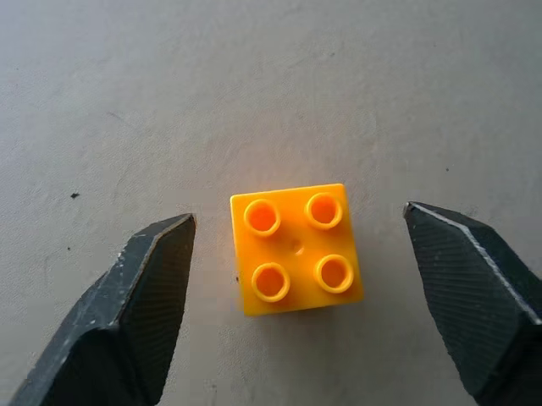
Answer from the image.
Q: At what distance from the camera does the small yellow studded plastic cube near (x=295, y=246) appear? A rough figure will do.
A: Measured from the camera, the small yellow studded plastic cube near (x=295, y=246) is 9 centimeters away.
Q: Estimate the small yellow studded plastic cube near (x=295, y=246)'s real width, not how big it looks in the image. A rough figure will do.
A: In reality, the small yellow studded plastic cube near (x=295, y=246) is 3 centimeters wide.
